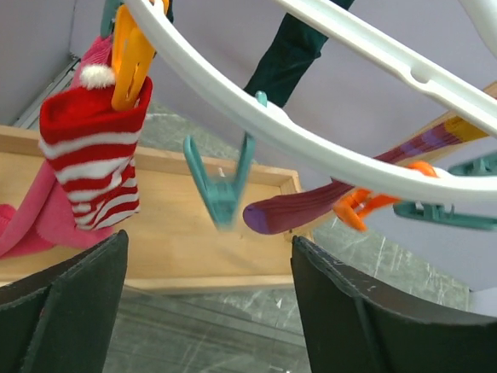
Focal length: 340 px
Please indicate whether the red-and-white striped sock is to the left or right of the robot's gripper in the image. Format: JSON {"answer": "left"}
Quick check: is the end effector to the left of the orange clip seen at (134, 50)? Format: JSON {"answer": false}
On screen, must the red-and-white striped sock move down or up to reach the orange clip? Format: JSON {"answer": "up"}
